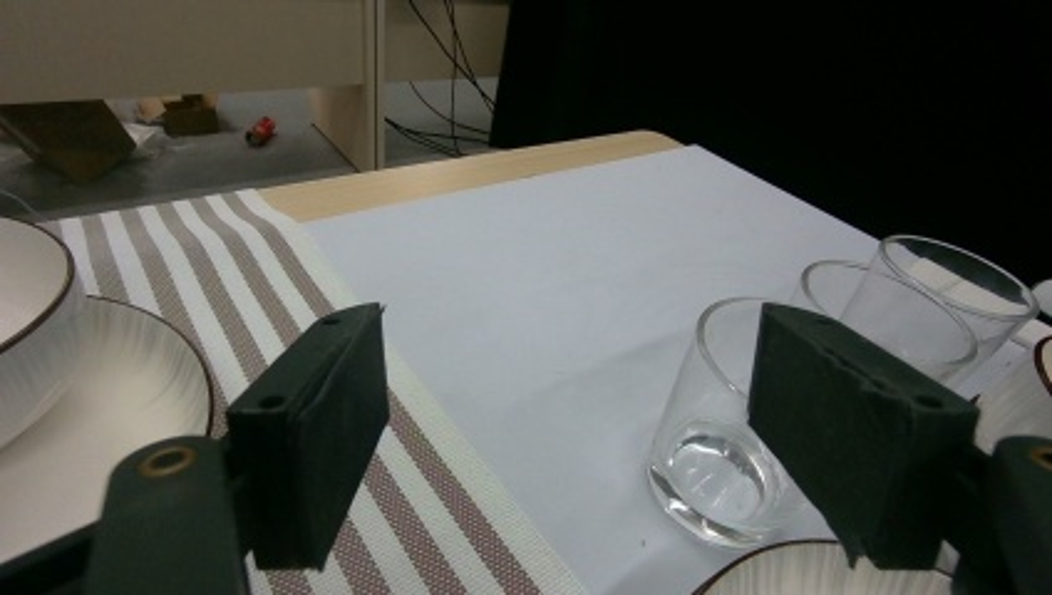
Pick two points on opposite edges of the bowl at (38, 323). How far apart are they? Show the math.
Real size ~ 7.3 cm
Edge pixels: (42, 229), (42, 415)
Apparent size = 415 - 229 = 186 px
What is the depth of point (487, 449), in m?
0.248
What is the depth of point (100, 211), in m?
1.464
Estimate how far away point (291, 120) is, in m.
2.131
